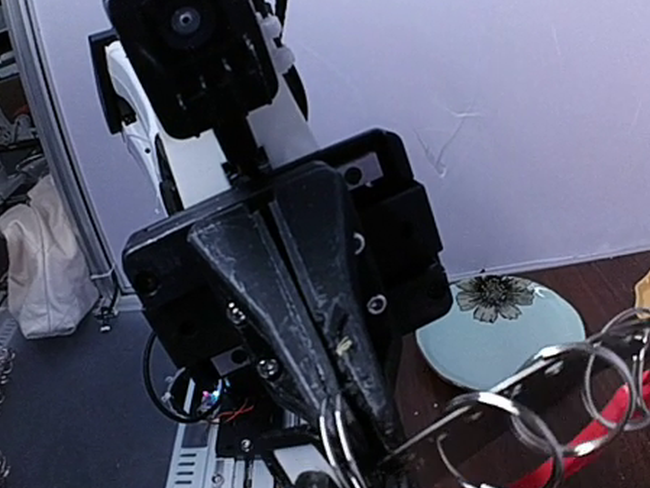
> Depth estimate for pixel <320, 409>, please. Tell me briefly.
Somewhere near 8.8 centimeters.
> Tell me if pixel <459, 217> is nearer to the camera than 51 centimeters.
no
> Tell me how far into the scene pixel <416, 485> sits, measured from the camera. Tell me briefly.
Somewhere near 8.3 centimeters.
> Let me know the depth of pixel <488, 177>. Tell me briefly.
Looks like 64.7 centimeters.
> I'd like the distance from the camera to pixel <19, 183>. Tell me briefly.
About 107.6 centimeters from the camera.
